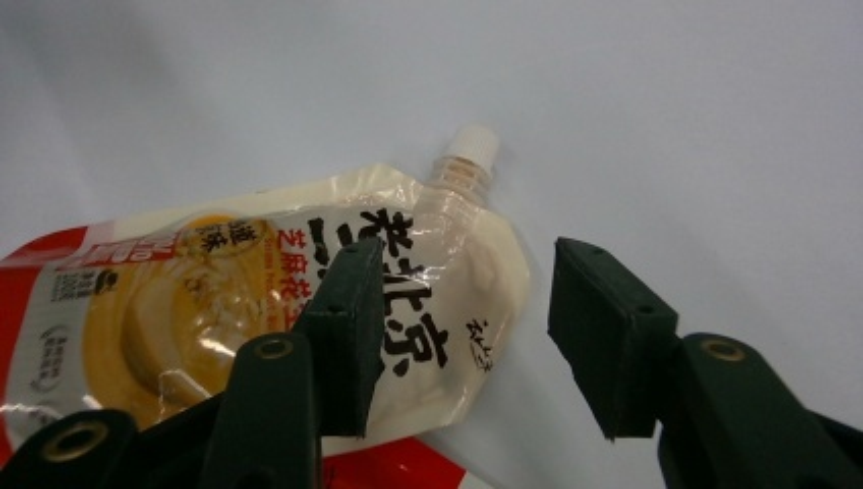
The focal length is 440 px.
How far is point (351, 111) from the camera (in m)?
0.18
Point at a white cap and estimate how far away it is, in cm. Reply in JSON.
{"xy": [475, 145], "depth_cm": 15.6}
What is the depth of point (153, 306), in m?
0.12
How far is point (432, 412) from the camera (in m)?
0.10
